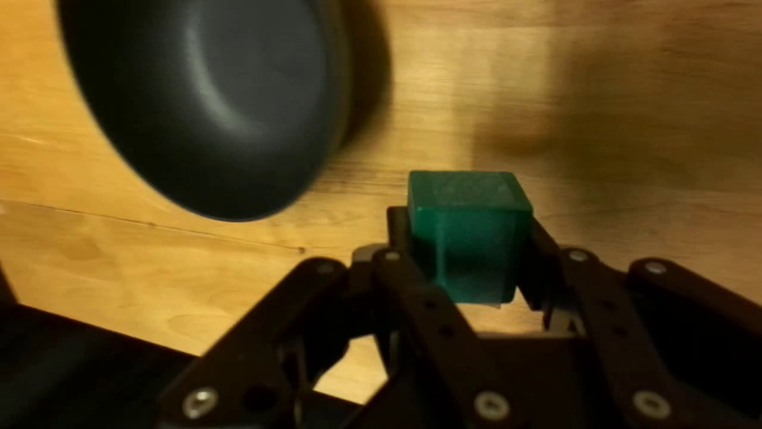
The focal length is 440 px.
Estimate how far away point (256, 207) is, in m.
0.273
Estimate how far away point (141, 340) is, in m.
0.515
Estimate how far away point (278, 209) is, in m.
0.255
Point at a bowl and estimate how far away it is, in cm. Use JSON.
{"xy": [256, 89], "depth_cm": 29.9}
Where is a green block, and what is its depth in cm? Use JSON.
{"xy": [470, 238], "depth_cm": 14.2}
